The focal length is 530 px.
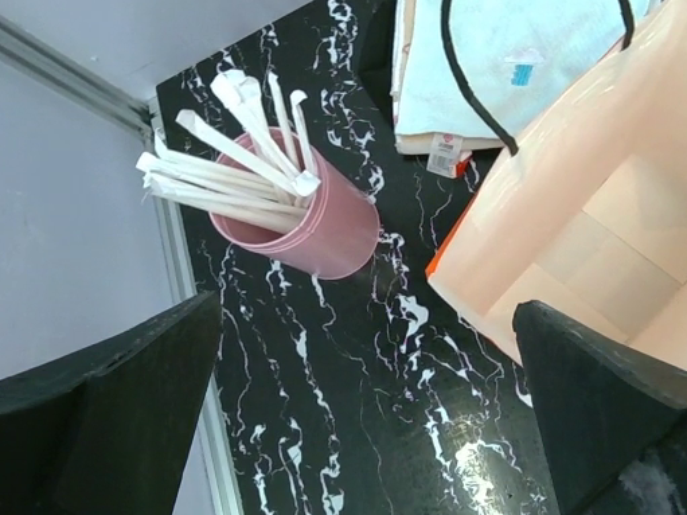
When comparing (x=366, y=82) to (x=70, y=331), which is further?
(x=366, y=82)

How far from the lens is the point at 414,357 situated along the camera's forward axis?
20.28 inches

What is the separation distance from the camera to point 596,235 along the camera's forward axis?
47.2 centimetres

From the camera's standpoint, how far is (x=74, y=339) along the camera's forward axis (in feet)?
1.716

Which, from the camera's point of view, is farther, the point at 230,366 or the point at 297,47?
the point at 297,47

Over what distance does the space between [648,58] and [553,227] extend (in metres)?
0.197

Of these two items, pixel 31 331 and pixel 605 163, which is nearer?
pixel 605 163

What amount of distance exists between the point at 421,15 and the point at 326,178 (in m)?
0.245

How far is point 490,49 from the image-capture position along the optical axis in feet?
1.661

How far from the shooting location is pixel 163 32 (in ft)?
2.082

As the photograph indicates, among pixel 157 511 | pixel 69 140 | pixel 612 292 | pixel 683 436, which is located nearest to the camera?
pixel 683 436

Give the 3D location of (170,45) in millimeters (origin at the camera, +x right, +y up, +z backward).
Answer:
(-216, 266, -656)

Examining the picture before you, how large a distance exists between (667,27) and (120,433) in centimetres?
30.1

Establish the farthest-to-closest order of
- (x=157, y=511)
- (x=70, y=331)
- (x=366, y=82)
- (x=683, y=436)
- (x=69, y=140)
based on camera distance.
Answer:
(x=69, y=140), (x=366, y=82), (x=70, y=331), (x=157, y=511), (x=683, y=436)

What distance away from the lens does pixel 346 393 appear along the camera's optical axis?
53.4 centimetres

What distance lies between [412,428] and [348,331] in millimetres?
114

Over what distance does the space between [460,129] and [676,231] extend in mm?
218

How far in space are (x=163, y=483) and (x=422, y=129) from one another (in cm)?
46.0

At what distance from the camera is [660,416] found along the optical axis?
7.4 centimetres

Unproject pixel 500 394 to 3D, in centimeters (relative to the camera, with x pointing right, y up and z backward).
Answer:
(14.5, -12.6, -47.8)

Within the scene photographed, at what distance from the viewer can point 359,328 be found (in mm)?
542

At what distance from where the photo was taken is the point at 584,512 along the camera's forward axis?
101 mm

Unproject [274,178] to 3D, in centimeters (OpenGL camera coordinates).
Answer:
(-5.8, 6.8, -45.0)
